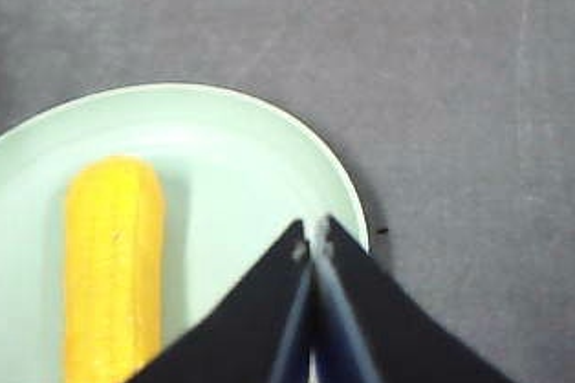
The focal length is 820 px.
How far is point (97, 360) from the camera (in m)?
0.293
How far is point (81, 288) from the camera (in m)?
0.313
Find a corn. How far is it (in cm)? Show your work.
Pixel: (114, 209)
Endpoints: (65, 276), (160, 276)
Size in pixels = 160 − 65 = 95 px
Physical size ≈ 3.7 cm
Distance from the camera = focal length × physical size / size in pixels = 820 × 3.7 / 95 = 31.9 cm
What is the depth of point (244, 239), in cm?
36.4
